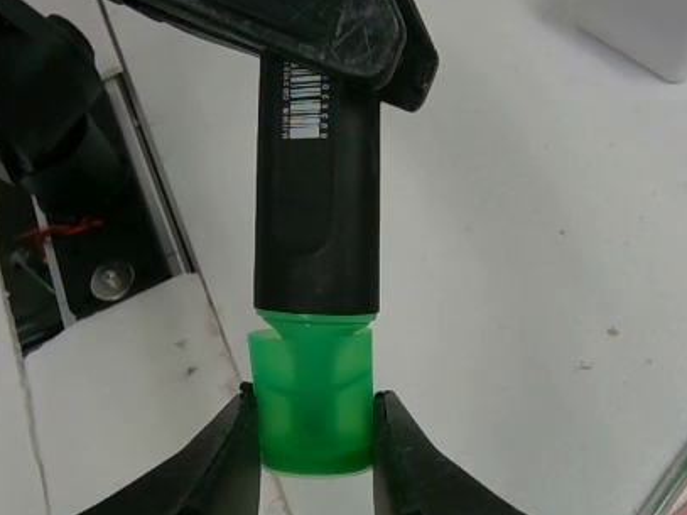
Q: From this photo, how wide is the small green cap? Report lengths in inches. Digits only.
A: 0.9
